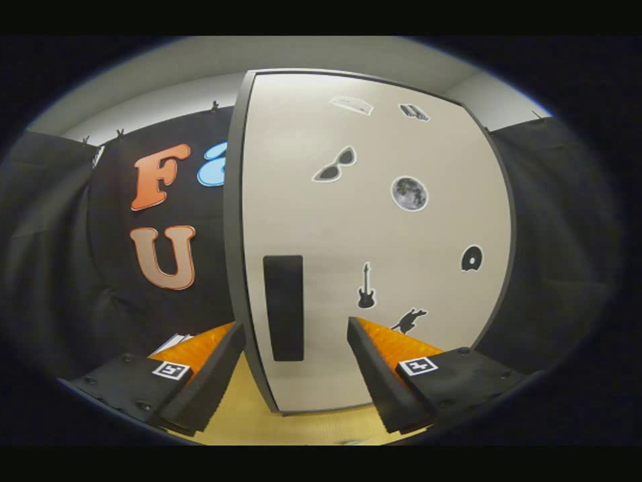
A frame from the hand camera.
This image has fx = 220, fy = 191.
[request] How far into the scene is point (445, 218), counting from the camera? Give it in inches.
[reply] 9.3
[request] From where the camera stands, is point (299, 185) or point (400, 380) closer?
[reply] point (400, 380)
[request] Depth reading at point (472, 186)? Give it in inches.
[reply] 9.5
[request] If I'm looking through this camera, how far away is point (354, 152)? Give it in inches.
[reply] 8.4
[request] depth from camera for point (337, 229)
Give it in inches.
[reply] 8.5
